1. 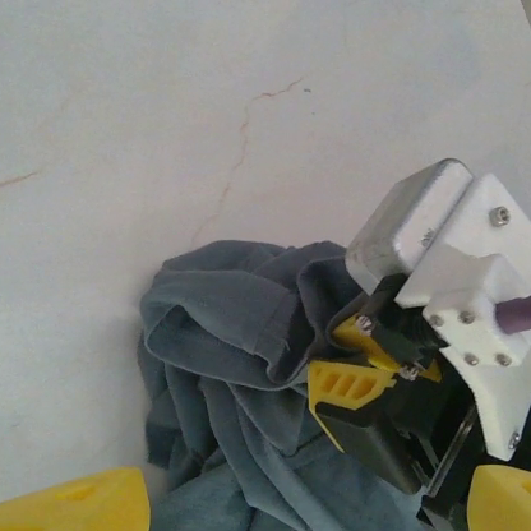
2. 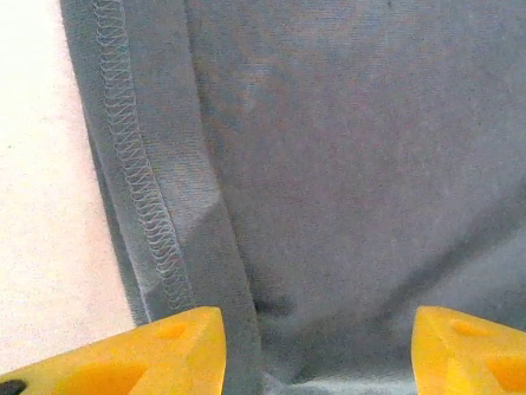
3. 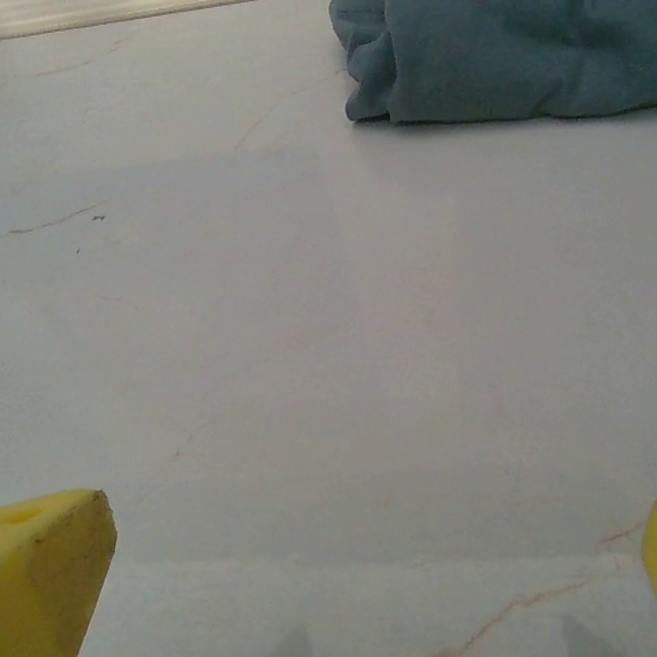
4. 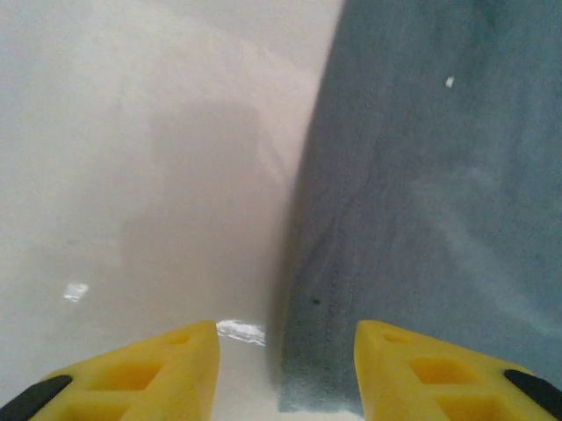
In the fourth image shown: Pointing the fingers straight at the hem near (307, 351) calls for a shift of 0.3 in to the right and 0.9 in down.
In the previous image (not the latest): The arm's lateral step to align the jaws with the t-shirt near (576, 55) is 3.5 in to the right.
